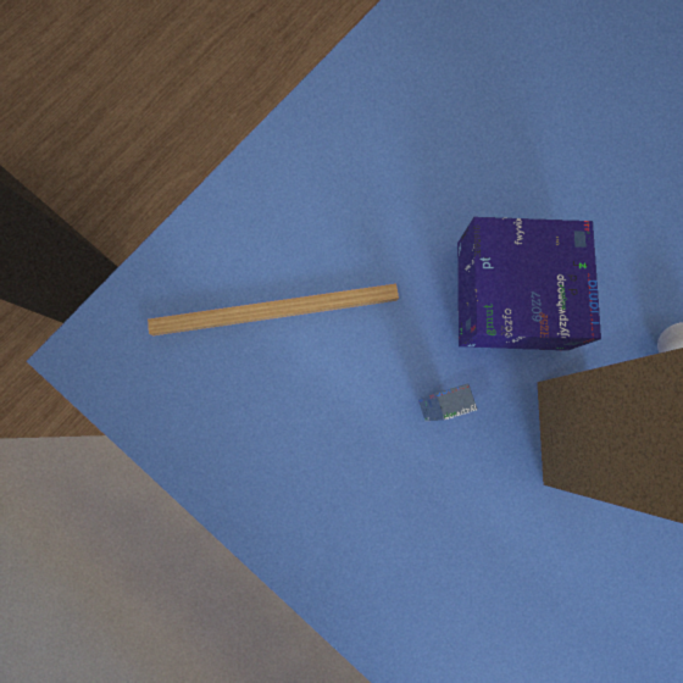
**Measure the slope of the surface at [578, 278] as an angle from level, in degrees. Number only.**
0

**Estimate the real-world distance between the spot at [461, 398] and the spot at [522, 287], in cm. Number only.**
11.7

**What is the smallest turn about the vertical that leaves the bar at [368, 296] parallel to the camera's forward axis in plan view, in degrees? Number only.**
81

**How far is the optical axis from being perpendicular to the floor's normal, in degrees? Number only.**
79

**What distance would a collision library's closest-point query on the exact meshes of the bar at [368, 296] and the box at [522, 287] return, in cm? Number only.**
5.9

